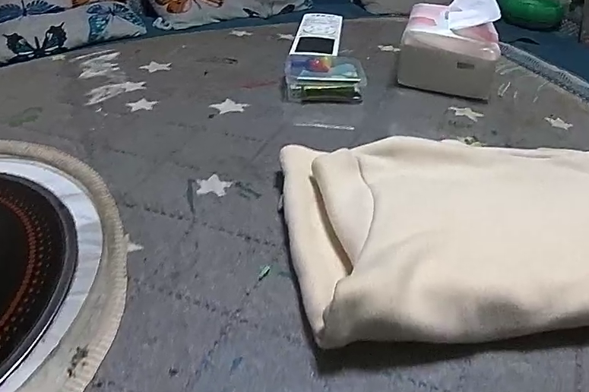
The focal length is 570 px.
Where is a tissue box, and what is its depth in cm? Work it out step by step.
Pixel: (448, 61)
Edges: (401, 41), (498, 60)
Apparent size = √((498 − 401)² + (60 − 41)²) = 99 px
Physical size ≈ 8.7 cm
Distance from the camera = focal length × physical size / apparent size = 570 × 8.7 / 99 = 50.1 cm
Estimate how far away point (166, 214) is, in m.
0.30
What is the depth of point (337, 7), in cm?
202.2
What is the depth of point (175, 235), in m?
0.29
